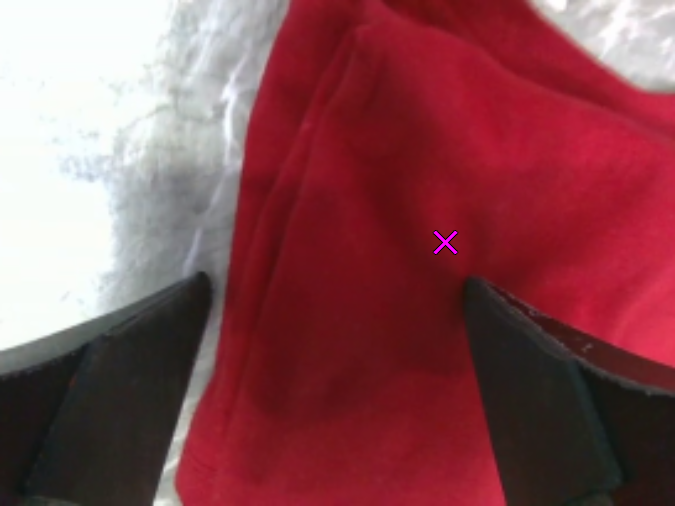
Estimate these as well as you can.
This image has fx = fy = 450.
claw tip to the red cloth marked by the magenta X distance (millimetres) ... 39
